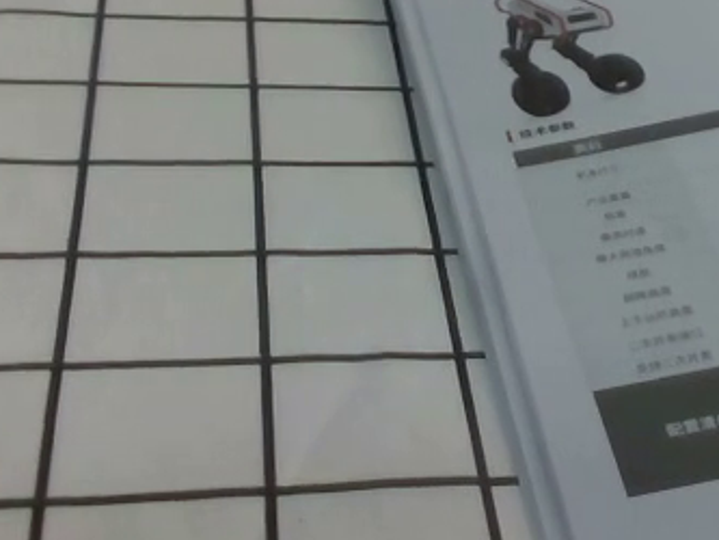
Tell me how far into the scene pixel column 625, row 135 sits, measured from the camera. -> 38.0 centimetres
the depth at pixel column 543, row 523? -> 29.4 centimetres
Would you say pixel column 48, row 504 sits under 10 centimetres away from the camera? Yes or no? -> no
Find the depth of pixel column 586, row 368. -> 32.2 centimetres
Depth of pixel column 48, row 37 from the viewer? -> 42.9 centimetres
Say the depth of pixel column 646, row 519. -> 29.2 centimetres
